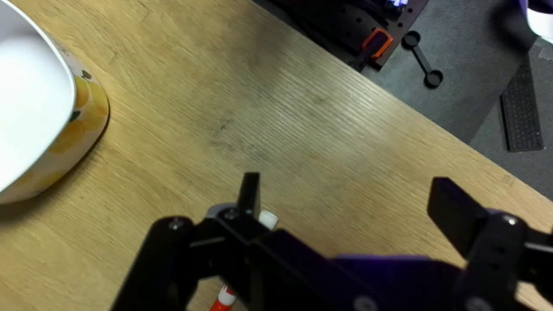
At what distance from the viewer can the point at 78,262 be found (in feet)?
1.049

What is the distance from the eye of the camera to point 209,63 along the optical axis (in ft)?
1.099

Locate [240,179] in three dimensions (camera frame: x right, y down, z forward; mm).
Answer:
(-39, 24, 323)

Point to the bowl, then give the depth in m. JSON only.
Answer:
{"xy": [35, 99], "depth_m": 0.342}

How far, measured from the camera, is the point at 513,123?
1.226 metres

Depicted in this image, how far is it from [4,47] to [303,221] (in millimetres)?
372

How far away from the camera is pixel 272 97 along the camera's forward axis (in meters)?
0.328

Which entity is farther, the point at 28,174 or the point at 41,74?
the point at 41,74

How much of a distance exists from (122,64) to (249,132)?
0.158 m

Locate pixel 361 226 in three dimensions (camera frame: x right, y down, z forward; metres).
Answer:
(0.081, 0.070, 0.312)

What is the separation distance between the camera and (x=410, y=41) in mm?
432

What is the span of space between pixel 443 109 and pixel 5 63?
20.70 inches

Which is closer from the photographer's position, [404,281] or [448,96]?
[404,281]

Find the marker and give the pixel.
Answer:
[268,220]

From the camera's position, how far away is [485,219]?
120mm

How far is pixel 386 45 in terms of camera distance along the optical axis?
0.417m

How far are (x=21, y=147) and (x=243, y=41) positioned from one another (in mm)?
260

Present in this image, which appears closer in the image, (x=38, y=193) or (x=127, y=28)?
(x=38, y=193)

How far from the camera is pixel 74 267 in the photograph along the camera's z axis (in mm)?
319

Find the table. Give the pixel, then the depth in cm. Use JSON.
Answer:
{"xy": [311, 130], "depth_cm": 32.2}
